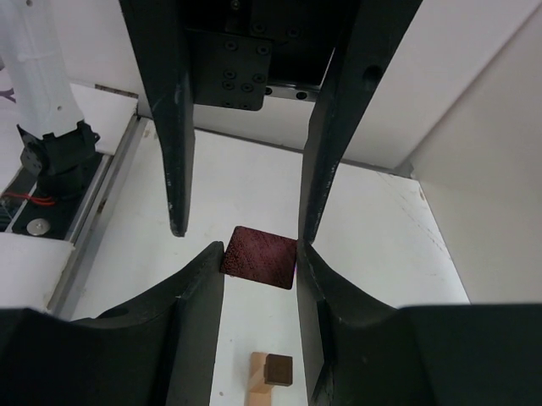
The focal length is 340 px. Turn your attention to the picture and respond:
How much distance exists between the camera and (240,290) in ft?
1.764

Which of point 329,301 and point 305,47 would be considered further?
point 305,47

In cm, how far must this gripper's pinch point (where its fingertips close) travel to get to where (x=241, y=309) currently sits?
39.7

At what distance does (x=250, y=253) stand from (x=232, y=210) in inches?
19.73

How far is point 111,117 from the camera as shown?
2.290ft

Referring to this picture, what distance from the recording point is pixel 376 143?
3.004 feet

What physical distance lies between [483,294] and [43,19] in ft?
2.628

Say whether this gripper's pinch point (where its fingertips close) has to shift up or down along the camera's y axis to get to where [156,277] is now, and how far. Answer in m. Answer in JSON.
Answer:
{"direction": "down", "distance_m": 0.090}

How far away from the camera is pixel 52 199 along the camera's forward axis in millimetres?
532

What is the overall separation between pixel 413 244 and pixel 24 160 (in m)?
0.723

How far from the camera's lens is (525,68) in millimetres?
640

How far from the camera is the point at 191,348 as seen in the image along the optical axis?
0.276 ft

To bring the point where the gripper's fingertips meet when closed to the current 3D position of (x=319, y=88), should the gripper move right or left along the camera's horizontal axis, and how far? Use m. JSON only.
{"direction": "right", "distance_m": 0.030}

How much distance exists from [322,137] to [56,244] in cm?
49.7

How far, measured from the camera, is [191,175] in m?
0.152

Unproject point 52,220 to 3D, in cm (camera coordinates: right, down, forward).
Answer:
(-34.2, 2.3, 51.6)

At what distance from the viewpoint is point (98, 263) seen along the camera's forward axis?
49.8 centimetres

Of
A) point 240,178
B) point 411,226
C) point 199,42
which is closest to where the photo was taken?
point 199,42

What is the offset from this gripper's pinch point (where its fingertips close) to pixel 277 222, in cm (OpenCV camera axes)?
(1.4, 1.3, 50.5)

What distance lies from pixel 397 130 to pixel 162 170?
0.608m

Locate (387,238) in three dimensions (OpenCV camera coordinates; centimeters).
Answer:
(24.5, 7.2, 71.3)

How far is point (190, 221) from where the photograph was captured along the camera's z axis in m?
0.595

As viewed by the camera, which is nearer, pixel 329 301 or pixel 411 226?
pixel 329 301

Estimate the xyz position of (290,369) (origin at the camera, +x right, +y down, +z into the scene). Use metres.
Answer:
(0.020, 0.187, 0.380)

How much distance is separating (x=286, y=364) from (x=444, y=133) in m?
0.708

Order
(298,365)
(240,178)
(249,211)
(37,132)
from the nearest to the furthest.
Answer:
1. (37,132)
2. (298,365)
3. (249,211)
4. (240,178)
